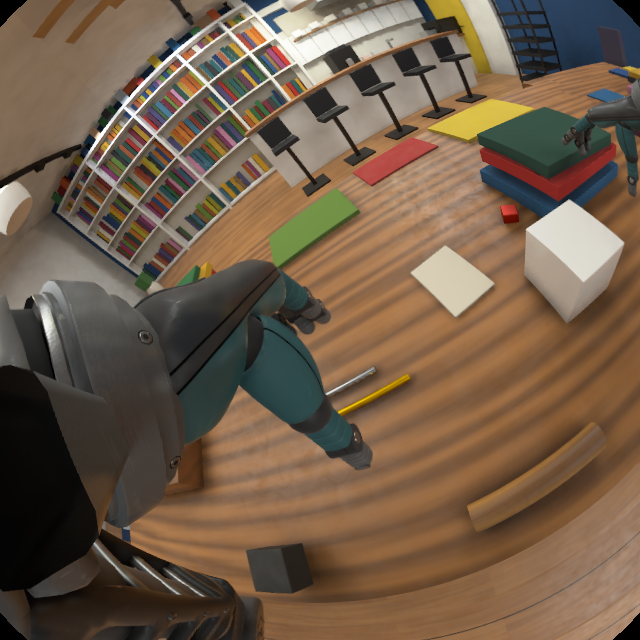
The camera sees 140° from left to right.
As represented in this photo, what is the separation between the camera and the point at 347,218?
64.7 cm

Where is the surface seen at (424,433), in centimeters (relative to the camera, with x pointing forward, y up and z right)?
(31.1, -15.3, 14.1)

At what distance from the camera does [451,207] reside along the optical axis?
479mm

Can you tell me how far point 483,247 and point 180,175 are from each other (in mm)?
5213

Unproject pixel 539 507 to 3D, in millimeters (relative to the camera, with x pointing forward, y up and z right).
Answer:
(172, -221, 259)

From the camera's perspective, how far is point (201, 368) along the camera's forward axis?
0.198ft

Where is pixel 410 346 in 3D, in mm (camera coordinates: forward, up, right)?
(390, -41, 141)

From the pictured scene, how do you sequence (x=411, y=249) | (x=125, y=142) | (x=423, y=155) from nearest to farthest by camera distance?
(x=411, y=249), (x=423, y=155), (x=125, y=142)

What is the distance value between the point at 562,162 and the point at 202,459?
947mm

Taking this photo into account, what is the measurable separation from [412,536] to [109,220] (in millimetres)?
6259

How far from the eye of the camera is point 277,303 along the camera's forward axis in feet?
0.39

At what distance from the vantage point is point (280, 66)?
2.91 meters

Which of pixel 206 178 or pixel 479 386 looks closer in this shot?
pixel 479 386

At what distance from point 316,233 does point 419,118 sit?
3.33 meters

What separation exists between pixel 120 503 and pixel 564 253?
0.40 metres

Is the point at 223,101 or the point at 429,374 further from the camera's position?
the point at 223,101

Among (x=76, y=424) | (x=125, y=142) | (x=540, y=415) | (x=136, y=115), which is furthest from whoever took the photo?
(x=125, y=142)

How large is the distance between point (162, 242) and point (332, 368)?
575.2 centimetres

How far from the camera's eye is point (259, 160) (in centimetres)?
412.1

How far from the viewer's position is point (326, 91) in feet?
7.06

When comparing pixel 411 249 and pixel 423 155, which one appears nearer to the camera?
pixel 411 249

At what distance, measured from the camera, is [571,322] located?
0.25 m

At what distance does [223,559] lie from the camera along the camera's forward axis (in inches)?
13.46
